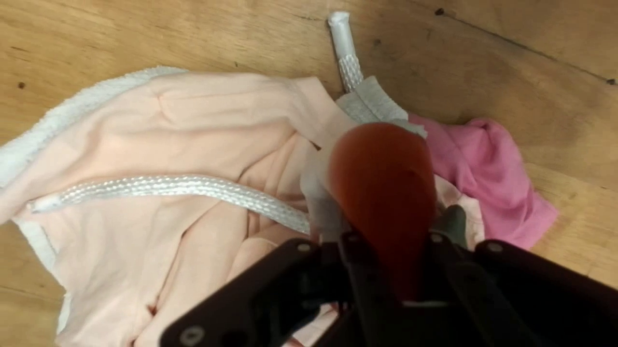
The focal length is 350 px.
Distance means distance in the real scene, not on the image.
From pixel (x=503, y=192) to pixel (x=527, y=151) it is 4.2 centimeters.
The distance between the lens and pixel (x=556, y=246) is 30.4 centimeters.
Going straight from pixel (x=50, y=212) to pixel (x=497, y=79) covers 34.5 centimeters.
The distance from the camera to pixel (x=235, y=165) is 24.3 centimeters.
Going straight from pixel (x=556, y=246) to pixel (x=235, y=165) covers 27.7 centimeters.
Pixel (x=503, y=192) appears at a camera distance of 26.8 centimeters.
The distance between the lens and pixel (x=91, y=244) is 26.2 centimeters.
